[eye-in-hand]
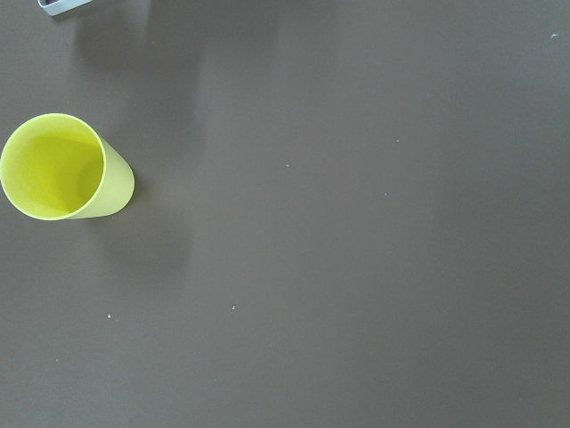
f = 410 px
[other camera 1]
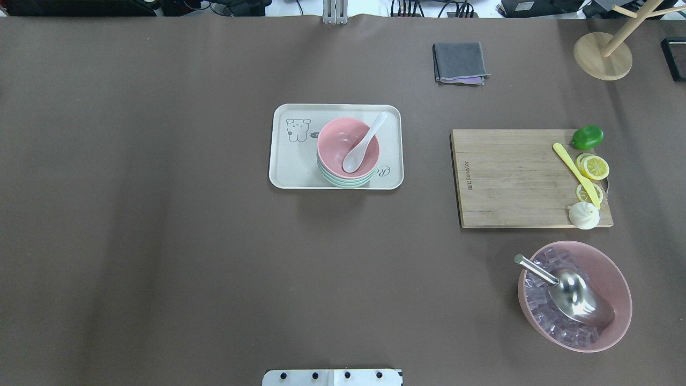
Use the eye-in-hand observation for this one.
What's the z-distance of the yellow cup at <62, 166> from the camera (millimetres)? About 340 mm
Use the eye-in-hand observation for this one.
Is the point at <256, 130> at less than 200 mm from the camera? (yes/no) No
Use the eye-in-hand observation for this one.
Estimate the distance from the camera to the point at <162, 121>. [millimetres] About 373 mm
